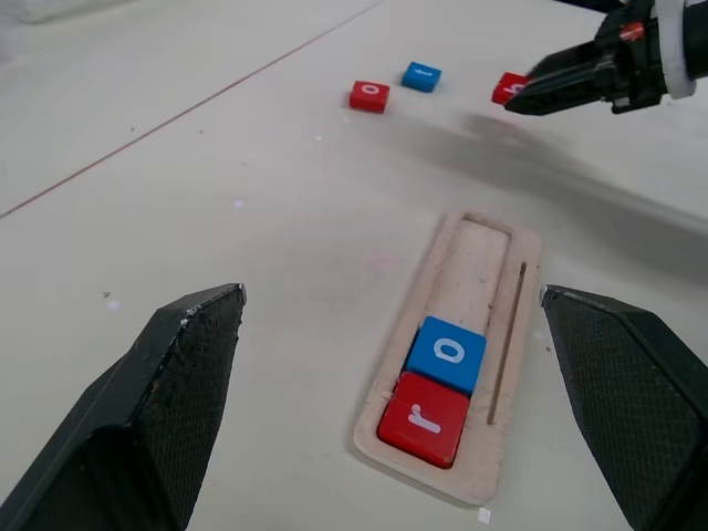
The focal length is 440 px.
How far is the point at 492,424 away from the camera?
0.615 ft

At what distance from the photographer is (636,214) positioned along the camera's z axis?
30.3 centimetres

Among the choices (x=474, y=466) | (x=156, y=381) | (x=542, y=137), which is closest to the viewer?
(x=156, y=381)

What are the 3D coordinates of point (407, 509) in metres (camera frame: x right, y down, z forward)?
(0.020, 0.092, 0.163)

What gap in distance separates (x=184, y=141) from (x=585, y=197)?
28.5cm

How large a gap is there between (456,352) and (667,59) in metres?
0.209

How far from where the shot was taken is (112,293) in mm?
213

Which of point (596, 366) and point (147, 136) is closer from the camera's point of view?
point (596, 366)

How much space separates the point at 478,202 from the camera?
0.290m

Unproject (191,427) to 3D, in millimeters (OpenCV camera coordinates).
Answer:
(-27, 27, 73)

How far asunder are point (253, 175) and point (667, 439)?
0.854ft

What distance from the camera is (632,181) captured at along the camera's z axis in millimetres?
330

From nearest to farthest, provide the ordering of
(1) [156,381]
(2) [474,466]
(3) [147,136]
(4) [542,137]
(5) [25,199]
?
(1) [156,381] < (2) [474,466] < (5) [25,199] < (3) [147,136] < (4) [542,137]

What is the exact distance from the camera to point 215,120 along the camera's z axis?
321mm

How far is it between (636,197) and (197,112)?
331mm

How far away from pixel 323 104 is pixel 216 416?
12.31 inches

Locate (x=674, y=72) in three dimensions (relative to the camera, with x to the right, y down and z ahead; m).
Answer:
(0.182, -0.111, 0.246)

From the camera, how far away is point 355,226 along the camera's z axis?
262 millimetres

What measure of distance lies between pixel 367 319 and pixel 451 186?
12.9 centimetres

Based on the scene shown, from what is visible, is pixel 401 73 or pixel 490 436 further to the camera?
pixel 401 73

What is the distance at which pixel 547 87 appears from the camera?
299mm

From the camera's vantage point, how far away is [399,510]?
0.163 metres
